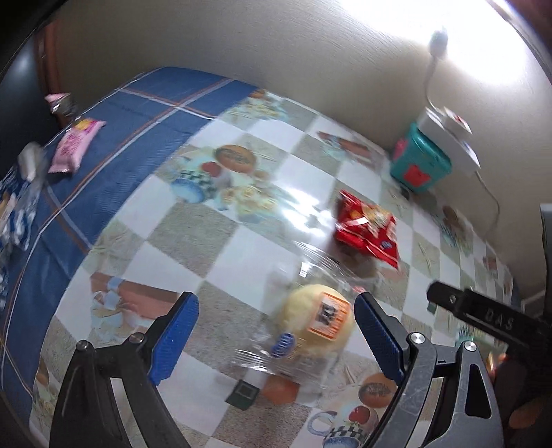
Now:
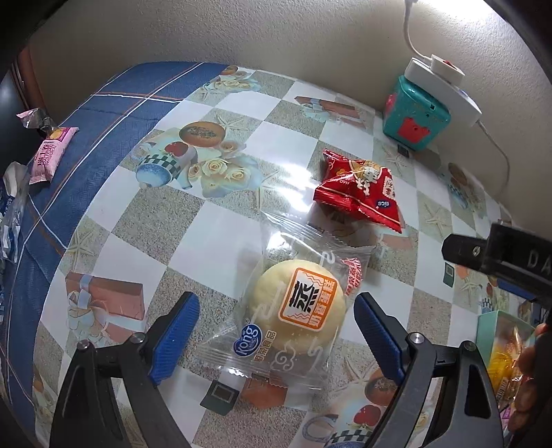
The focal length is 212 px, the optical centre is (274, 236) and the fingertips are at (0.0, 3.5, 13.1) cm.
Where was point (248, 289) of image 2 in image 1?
[277, 305]
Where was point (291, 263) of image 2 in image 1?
[315, 287]
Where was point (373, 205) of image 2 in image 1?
[379, 246]
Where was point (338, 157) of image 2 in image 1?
[352, 198]
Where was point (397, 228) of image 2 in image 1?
[395, 264]
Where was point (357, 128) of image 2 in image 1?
[368, 168]
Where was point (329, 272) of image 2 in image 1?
[344, 297]
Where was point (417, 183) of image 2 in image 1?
[414, 224]
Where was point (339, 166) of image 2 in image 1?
[354, 208]
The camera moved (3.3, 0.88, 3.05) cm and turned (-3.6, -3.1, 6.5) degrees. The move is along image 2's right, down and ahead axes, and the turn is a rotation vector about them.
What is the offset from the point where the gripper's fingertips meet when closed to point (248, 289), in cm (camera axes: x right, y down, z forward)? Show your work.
Match in image 1: (277, 305)
Lens distortion: small
With the camera's turn undone = (277, 305) rotated by (3.6, 3.1, -6.5) degrees = (295, 289)
Disparity in x = 295 - 248 = 47 px
Pixels from centre = 295 - 274 = 21 px
Depth = (focal length * move right - pixels from centre * move ahead) / disparity = (212 * 3.3 - 21 * 3.05) / 47 = (699.6 - 64.05) / 47 = 635.55 / 47 = 13.5 cm
Right of the camera: about -1.8 cm
Down from the camera: about 3.5 cm
From the fingertips = (right, down, depth) - fingertips = (-1.8, 3.5, 13.5) - (0.0, 3.5, 13.1) = (-1.8, 0.0, 0.4) cm
Between the fingers? yes
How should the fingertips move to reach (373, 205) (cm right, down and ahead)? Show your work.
Match in image 1: (379, 246)
Lens distortion: too large to triangulate
Estimated depth: about 14.3 cm
Right of the camera: about 7.2 cm
Down from the camera: about -2.3 cm
From the fingertips = (right, down, depth) - fingertips = (7.2, -2.3, 14.3) - (0.0, 3.5, 13.1) = (7.2, -5.8, 1.2) cm
Between the fingers? no
